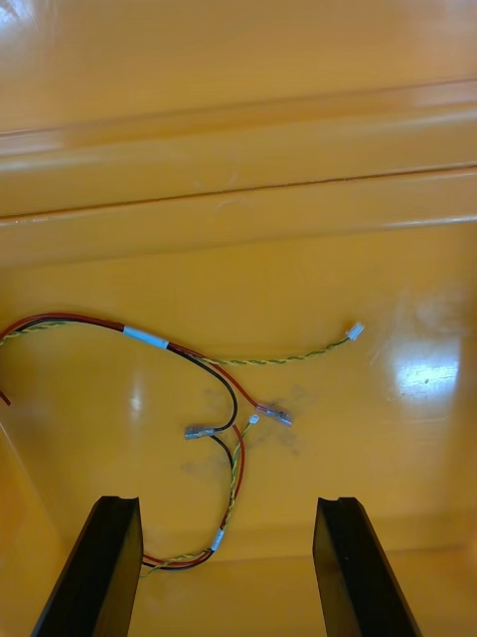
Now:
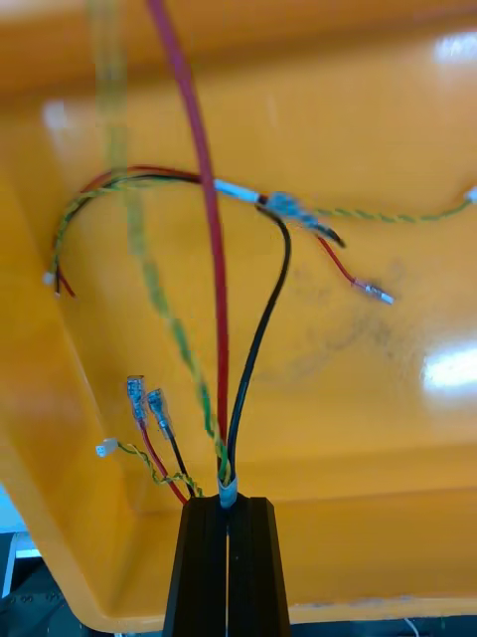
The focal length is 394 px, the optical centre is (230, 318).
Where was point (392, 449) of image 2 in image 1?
[303, 524]
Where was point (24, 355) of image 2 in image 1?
out of view
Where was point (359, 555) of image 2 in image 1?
[269, 618]
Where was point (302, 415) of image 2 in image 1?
[222, 498]
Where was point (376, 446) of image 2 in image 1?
[289, 521]
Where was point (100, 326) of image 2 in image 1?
[35, 428]
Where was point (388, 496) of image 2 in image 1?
[302, 559]
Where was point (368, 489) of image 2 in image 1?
[285, 553]
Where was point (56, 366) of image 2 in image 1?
out of view
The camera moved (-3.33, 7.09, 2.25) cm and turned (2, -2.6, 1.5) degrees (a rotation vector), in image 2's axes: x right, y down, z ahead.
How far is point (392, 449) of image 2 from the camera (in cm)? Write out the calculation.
Same point in image 1: (303, 524)
Lens distortion: small
With the camera's turn undone = (303, 524) rotated by (-2, 2.6, -1.5) degrees = (329, 542)
Parallax in y = 542 - 449 = 93 px
Pixels from centre = 542 - 318 = 224 px
Depth = (focal length * move down - pixels from centre * move ahead) / parallax = (394 * 7.09 - 224 * 2.25) / 93 = (2793.46 - 504) / 93 = 2289.46 / 93 = 24.6 cm
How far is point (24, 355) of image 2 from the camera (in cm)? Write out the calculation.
Same point in image 1: out of view, so can't triangulate
Depth by eye ~ 17.7 cm
